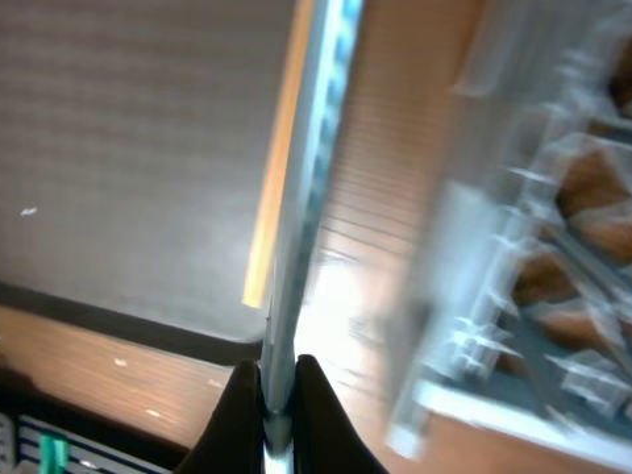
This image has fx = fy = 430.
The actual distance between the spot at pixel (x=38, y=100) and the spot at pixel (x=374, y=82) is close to 207 mm.
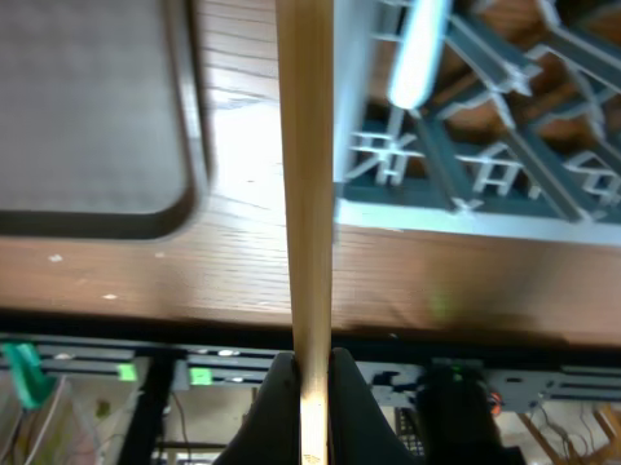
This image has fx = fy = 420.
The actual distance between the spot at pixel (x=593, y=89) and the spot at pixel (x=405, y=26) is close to 101 mm.
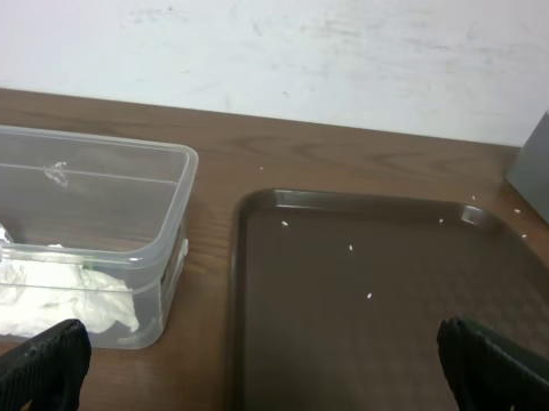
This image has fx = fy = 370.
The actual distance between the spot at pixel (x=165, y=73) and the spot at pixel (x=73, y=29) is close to 142 mm.
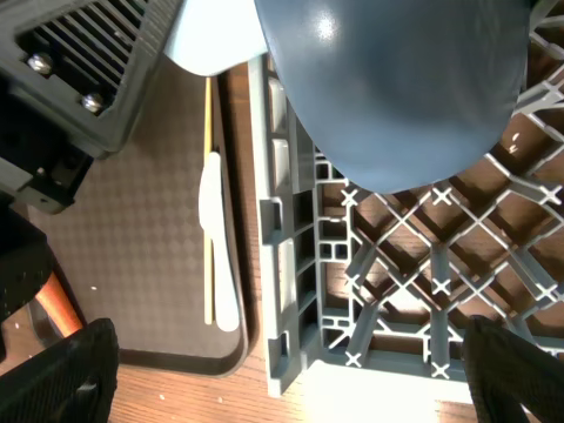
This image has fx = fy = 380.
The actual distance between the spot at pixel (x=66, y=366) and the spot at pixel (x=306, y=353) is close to 247 mm.
